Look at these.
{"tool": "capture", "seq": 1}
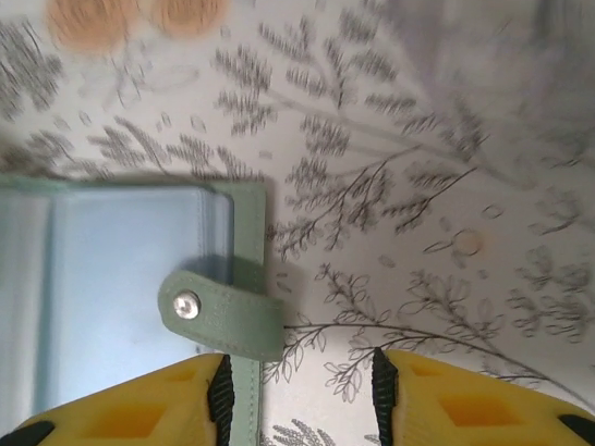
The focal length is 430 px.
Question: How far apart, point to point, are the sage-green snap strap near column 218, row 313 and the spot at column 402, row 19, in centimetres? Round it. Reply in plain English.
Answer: They're about 12 cm apart.

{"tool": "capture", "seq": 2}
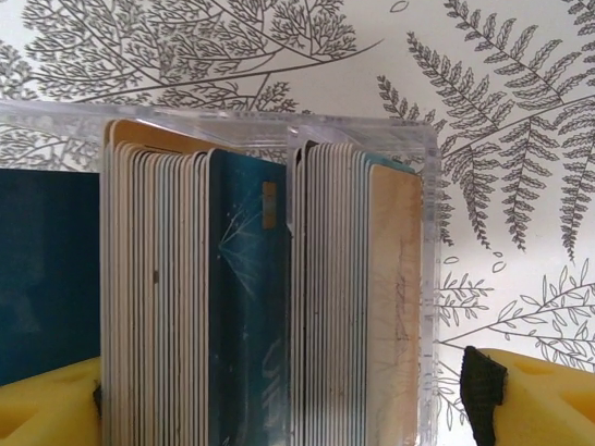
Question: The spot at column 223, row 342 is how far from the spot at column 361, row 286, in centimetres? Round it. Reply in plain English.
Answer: They're about 3 cm apart.

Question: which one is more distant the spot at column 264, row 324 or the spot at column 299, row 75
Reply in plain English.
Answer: The spot at column 299, row 75, it's more distant.

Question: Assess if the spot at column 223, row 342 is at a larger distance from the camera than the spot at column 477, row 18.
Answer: no

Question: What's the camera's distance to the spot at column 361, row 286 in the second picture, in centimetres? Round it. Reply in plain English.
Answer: 9 cm, roughly.

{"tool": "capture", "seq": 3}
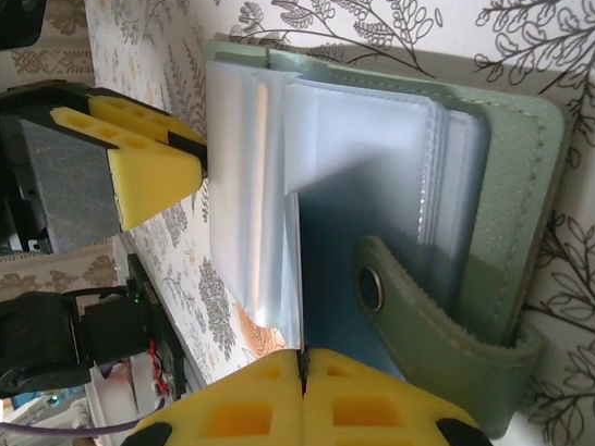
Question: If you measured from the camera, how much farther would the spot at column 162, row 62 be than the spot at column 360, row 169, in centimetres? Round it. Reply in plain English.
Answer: Looks like 17 cm.

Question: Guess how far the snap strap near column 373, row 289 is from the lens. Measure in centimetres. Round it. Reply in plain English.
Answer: Estimated at 10 cm.

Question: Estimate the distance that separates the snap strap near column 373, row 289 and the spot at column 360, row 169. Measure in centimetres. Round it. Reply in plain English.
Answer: Around 3 cm.

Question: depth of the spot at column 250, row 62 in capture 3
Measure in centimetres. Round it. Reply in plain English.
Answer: Depth: 15 cm.

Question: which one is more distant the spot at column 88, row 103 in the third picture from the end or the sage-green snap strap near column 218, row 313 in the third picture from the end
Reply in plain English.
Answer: The spot at column 88, row 103 in the third picture from the end sits farther back.

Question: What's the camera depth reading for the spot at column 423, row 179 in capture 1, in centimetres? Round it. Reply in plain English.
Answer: Around 15 cm.

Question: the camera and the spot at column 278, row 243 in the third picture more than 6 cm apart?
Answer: yes

